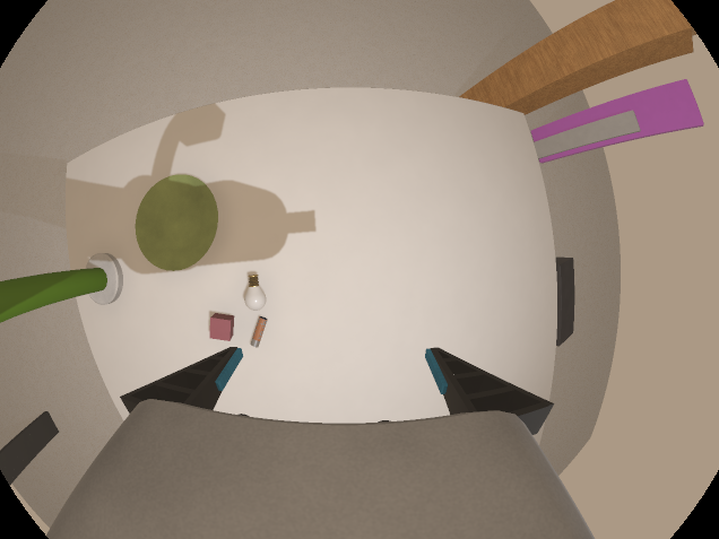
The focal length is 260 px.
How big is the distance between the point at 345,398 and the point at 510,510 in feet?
1.541

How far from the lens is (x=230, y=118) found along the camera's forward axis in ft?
1.158

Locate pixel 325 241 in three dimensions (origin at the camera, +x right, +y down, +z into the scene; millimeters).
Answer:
(-57, -47, 418)

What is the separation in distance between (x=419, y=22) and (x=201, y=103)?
1598 mm

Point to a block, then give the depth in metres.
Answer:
(222, 327), 0.341 metres

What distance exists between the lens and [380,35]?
1122mm

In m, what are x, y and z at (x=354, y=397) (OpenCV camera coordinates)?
(-0.010, 0.244, 0.448)

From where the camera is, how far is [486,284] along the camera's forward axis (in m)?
0.535

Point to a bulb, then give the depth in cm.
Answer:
(254,294), 35.7 cm

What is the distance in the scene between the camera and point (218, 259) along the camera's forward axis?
36.6 cm

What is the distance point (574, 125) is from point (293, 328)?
2129mm

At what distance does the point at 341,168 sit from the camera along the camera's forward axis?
1.381 ft

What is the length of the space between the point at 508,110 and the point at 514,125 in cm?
5.2

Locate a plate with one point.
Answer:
(176,222)

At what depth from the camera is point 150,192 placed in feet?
1.000

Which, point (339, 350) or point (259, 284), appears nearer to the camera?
point (259, 284)

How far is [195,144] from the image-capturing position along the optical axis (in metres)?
0.338

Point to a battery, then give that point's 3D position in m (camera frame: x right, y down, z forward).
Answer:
[258,331], at (-0.160, 0.099, 0.377)

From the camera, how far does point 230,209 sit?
1.205 ft

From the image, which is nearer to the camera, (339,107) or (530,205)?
(339,107)
